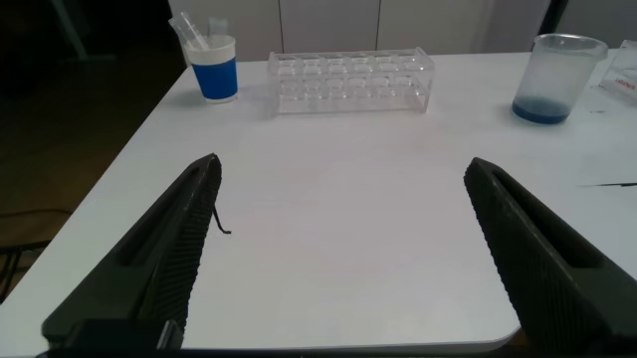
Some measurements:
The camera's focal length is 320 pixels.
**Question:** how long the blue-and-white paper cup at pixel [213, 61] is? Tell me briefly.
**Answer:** I make the blue-and-white paper cup at pixel [213, 61] about 4.1 in.

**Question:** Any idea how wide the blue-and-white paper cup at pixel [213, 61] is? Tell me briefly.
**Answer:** 2.5 in, roughly.

